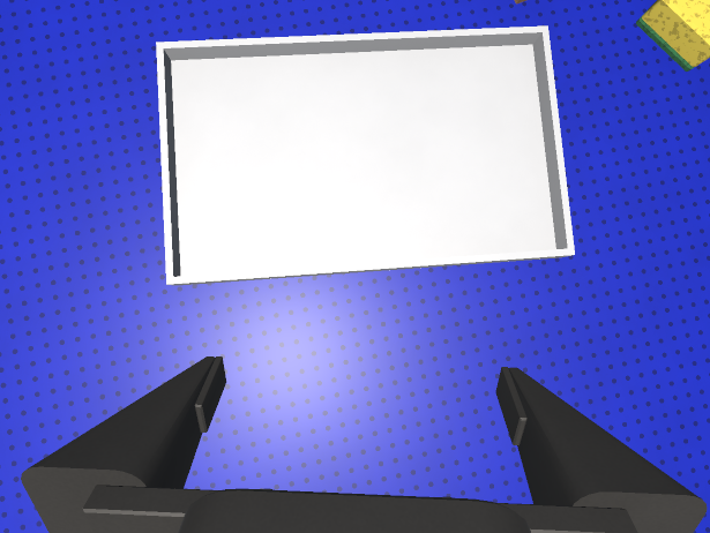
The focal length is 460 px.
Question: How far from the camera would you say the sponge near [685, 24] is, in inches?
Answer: About 13.5 in

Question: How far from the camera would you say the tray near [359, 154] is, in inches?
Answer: About 13.6 in

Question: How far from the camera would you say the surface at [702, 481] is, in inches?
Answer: About 13.5 in

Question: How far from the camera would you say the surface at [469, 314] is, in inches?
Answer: About 13.5 in

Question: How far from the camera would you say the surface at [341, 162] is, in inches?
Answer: About 13.5 in

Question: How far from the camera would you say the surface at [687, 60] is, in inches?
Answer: About 14.2 in

